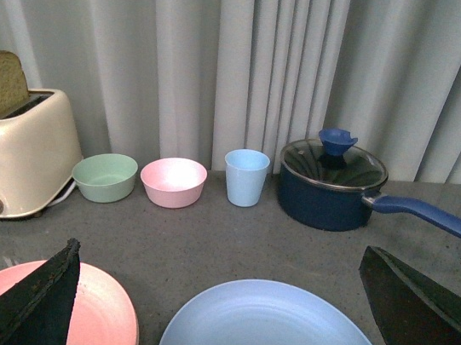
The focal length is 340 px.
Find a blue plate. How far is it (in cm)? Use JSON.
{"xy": [271, 338], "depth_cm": 37.6}
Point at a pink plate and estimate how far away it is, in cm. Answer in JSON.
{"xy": [100, 312], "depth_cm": 39.4}
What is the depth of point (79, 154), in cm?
69.1
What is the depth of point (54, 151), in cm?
59.8
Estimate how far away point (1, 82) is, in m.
0.55
